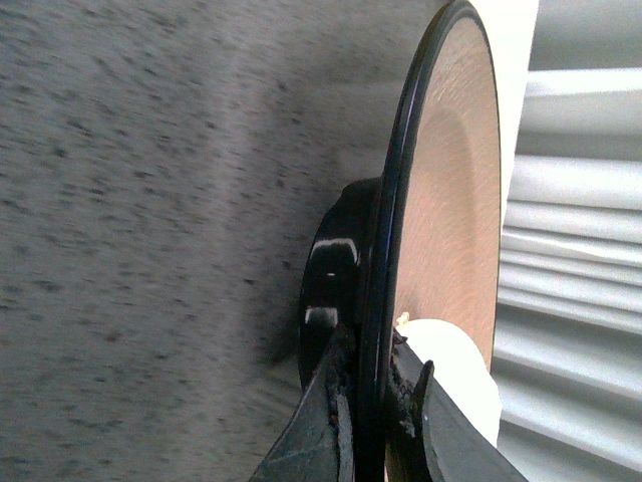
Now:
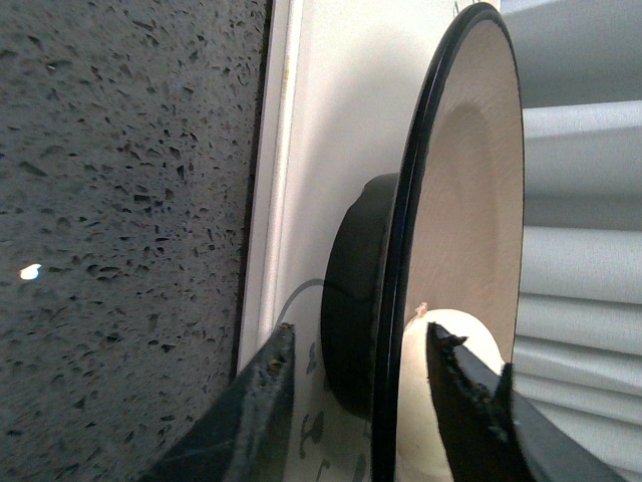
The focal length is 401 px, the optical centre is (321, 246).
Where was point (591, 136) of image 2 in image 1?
[586, 99]
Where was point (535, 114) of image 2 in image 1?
[551, 81]
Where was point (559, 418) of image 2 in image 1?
[544, 275]
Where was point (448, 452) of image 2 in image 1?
on the gripper
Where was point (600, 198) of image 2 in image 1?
[588, 139]
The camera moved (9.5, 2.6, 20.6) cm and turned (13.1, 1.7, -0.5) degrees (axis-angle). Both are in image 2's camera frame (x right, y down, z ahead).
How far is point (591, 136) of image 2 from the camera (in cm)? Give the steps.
Same point in image 1: (586, 99)
Lens distortion: small
With the camera's turn undone = (586, 99) rotated by (-13.1, -1.7, 0.5) degrees = (557, 200)
Parallax in y = 200 - 136 = 64 px
Pixels from centre = 200 - 246 = -46 px
Depth = (focal length * move down - pixels from centre * move ahead) / parallax = (401 * 2.6 - (-46) * 20.6) / 64 = (1042.6 - (-947.6)) / 64 = 1990.2 / 64 = 31.1 cm
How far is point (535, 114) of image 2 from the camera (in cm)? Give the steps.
Same point in image 1: (551, 81)
Lens distortion: small
With the camera's turn undone = (551, 81) rotated by (-13.1, -1.7, 0.5) degrees = (523, 184)
Parallax in y = 184 - 114 = 70 px
Pixels from centre = 184 - 246 = -62 px
Depth = (focal length * move down - pixels from centre * move ahead) / parallax = (401 * 2.6 - (-62) * 20.6) / 70 = (1042.6 - (-1277.2)) / 70 = 2319.8 / 70 = 33.1 cm
